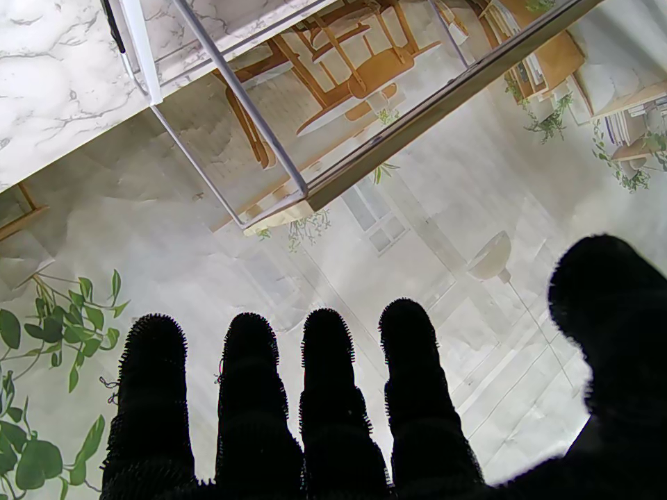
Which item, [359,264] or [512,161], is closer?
[359,264]

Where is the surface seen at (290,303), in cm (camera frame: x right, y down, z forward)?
(-7.5, 9.3, 66.0)

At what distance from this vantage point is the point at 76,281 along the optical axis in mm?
580

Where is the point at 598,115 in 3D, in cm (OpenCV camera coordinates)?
(73.8, -37.4, 103.6)

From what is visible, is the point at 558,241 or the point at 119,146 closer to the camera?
the point at 119,146

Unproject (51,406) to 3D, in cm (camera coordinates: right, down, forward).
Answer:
(-41.6, 23.2, 56.3)

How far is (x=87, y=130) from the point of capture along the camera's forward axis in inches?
16.13

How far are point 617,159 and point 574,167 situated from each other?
0.203 meters

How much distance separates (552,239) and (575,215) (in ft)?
0.386

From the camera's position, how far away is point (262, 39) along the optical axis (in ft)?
1.519

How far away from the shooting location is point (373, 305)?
2.330ft

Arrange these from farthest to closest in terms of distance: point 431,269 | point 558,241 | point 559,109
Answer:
point 559,109
point 558,241
point 431,269

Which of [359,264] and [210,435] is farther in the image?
[359,264]

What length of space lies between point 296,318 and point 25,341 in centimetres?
40.1

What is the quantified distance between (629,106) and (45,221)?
1403 millimetres

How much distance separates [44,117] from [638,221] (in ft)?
4.354

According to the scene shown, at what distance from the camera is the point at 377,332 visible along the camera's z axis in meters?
0.704

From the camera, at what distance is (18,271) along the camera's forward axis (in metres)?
0.563

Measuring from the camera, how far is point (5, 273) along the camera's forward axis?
0.559 meters

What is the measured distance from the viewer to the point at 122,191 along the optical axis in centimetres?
60.6

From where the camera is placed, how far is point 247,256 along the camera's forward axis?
64.8 cm

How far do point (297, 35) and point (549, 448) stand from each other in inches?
40.92

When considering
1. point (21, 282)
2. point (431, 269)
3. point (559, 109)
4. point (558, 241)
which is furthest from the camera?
point (559, 109)
